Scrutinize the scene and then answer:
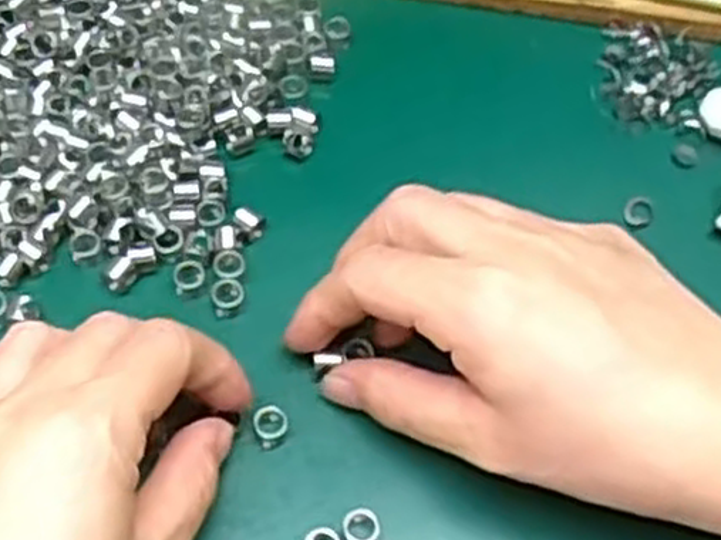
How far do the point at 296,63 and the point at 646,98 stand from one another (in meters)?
0.130

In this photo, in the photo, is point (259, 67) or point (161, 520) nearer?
point (161, 520)

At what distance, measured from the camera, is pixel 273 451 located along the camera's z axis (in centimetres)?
31.8

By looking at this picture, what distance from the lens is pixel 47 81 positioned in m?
0.374

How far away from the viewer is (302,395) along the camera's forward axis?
0.327 metres

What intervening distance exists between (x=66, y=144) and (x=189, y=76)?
0.050 m

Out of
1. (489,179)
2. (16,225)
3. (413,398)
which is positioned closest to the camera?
(413,398)

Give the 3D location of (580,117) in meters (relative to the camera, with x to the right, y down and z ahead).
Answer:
(0.081, -0.056, 0.391)

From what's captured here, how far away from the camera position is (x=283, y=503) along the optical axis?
0.309 meters

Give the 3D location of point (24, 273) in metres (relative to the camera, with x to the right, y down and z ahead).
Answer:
(-0.110, 0.001, 0.340)

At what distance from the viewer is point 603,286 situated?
281 mm

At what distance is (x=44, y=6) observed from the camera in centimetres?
39.1

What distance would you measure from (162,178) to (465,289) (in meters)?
0.127

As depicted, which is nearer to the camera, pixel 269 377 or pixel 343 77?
pixel 269 377

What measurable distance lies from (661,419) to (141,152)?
0.190 metres

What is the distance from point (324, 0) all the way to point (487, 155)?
9.0 centimetres

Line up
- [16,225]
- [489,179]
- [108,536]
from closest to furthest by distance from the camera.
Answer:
[108,536], [16,225], [489,179]

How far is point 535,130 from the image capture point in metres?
0.389

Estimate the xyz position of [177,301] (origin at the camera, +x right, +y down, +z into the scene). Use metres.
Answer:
(-0.060, 0.010, 0.342)

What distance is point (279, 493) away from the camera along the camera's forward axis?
1.019ft

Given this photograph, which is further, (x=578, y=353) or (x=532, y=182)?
(x=532, y=182)

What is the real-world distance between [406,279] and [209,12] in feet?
0.531

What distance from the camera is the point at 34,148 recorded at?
0.357m
